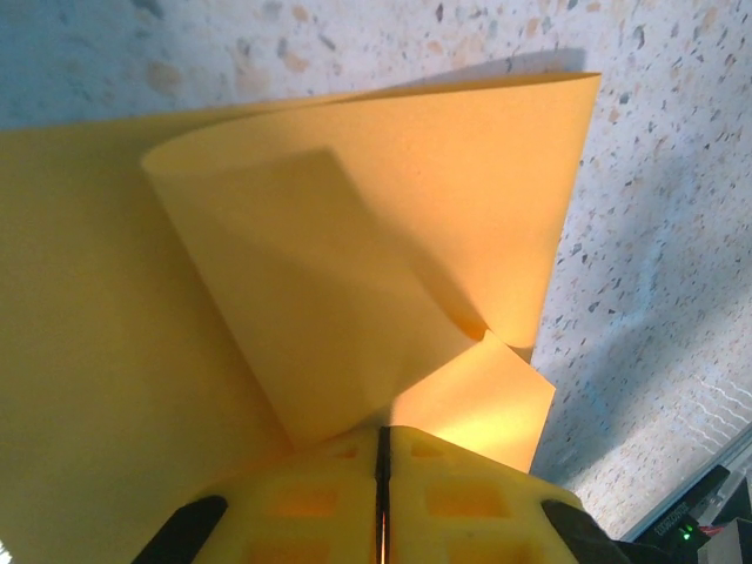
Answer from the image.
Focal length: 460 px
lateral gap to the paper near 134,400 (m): left 0.03
